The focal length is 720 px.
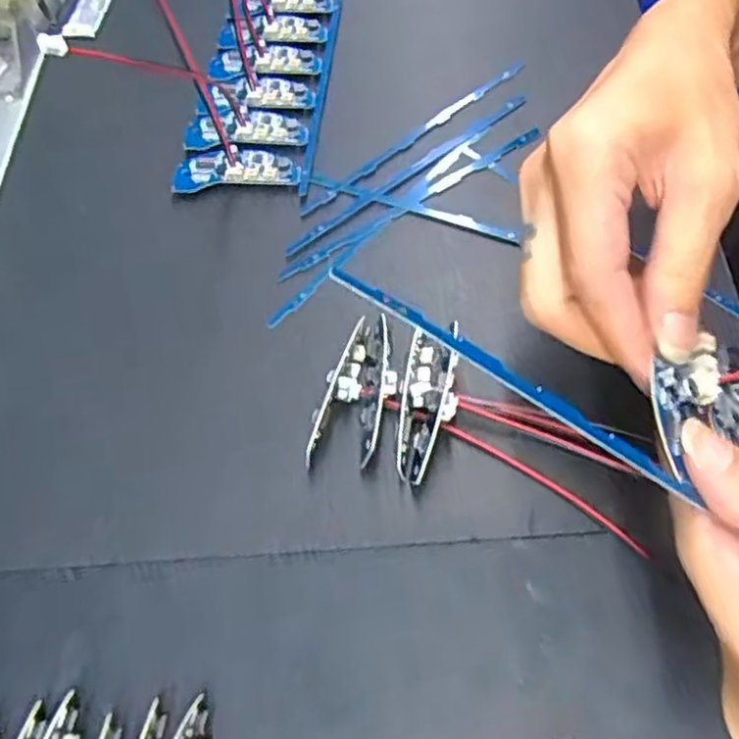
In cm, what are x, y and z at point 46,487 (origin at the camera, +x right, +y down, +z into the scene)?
(-12.9, 4.2, 32.4)

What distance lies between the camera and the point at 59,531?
1.035 feet

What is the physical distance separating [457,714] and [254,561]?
0.090 meters

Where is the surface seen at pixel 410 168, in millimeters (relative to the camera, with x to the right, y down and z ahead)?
(22, -106, 359)

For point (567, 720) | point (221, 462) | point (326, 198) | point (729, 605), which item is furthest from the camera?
point (326, 198)

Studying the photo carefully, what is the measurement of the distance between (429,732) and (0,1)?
0.414 metres

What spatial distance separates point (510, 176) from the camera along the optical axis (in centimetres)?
35.5

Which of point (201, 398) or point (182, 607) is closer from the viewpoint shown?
point (182, 607)

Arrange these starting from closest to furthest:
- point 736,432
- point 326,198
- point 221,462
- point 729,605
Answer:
point 729,605
point 736,432
point 221,462
point 326,198

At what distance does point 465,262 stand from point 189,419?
5.55 inches

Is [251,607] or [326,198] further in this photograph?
[326,198]

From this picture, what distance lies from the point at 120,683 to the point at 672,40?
29.8 cm

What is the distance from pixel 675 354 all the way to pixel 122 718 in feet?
0.722

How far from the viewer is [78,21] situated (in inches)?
16.32

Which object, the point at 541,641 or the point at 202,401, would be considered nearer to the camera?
the point at 541,641

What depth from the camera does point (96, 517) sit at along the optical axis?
31.6 cm

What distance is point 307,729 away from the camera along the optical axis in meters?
0.282

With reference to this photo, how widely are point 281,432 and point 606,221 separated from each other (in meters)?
0.170

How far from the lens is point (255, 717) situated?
11.15 inches

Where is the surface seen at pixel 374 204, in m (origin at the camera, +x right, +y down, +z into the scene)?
(0.003, -0.086, 0.357)

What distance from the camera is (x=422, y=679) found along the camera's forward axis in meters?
0.284

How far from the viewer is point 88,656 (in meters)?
0.293

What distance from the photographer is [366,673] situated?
0.286 m
